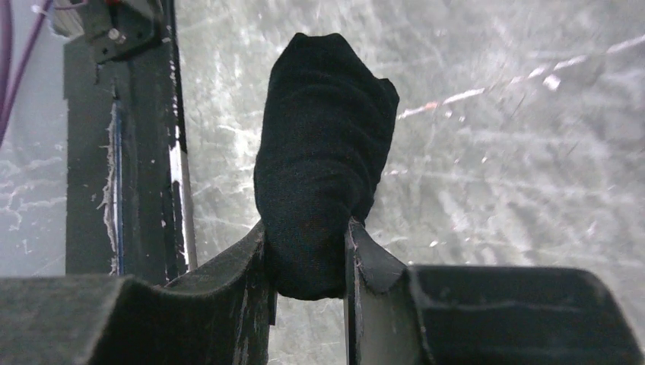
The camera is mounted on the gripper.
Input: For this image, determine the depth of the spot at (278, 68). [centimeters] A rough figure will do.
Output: 14 centimeters.
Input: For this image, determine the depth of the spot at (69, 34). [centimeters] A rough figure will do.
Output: 33 centimeters.
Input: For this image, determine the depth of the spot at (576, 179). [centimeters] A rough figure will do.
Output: 18 centimeters.
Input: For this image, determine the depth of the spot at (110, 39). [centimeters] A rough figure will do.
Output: 31 centimeters.
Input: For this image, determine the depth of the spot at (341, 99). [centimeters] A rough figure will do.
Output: 13 centimeters.
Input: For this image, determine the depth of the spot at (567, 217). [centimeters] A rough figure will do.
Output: 18 centimeters.
